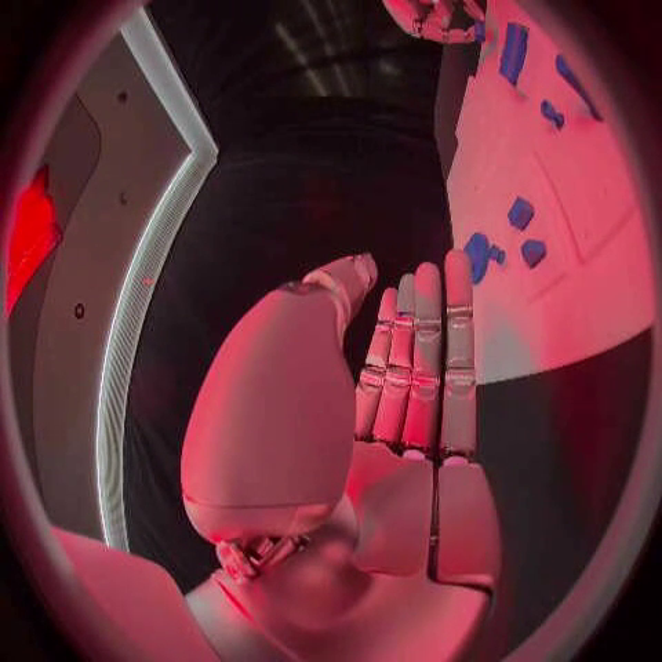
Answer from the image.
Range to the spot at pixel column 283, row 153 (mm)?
approximately 1086 millimeters
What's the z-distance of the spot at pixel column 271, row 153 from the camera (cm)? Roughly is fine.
approximately 112 centimeters
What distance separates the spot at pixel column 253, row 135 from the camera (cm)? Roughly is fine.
approximately 130 centimeters
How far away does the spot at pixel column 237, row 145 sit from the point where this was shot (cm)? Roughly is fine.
approximately 132 centimeters
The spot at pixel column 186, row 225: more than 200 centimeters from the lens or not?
no
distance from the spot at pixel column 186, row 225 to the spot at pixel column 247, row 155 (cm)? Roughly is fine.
approximately 68 centimeters
